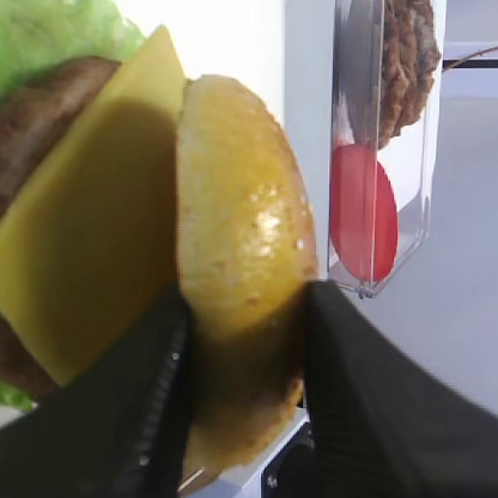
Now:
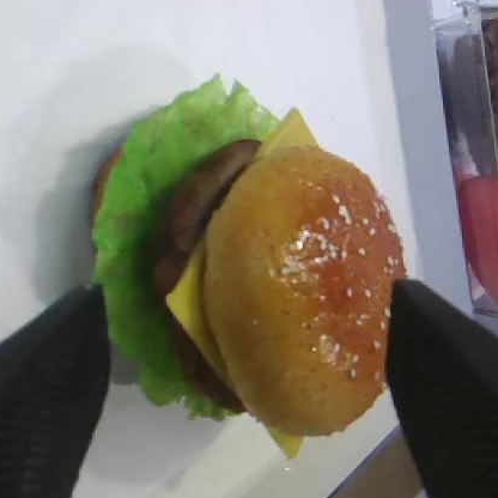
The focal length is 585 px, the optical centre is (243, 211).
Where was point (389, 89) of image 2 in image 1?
[279, 33]
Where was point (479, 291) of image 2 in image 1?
[333, 259]
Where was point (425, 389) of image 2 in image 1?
on the gripper
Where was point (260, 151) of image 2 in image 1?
[119, 73]
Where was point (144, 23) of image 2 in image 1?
out of view
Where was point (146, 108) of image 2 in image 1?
out of view
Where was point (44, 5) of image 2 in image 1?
out of view
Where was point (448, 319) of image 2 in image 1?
on the gripper
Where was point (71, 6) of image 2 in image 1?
out of view
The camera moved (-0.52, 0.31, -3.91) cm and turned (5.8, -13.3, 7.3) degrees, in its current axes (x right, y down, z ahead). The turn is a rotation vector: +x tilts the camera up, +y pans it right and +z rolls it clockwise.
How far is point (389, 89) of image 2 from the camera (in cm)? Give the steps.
In image 1: (279, 33)
Lens distortion: small
Corrected for the turn = (279, 33) rotated by (-5.8, 13.3, -7.3) degrees = (397, 79)
Parallax in y = 79 − 89 = -10 px
Pixels from centre = 79 − 211 = -132 px
Depth = (focal length × move down − pixels from centre × move ahead) ÷ parallax = (585 × 0.31 − (-132) × (-3.91)) ÷ (-10) = (181.35 − 516.12) ÷ (-10) = -334.77 ÷ (-10) = 33.5 cm
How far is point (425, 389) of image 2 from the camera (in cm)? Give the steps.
In image 1: it moves with the camera, so can't triangulate
Estimated depth ≈ 10.2 cm
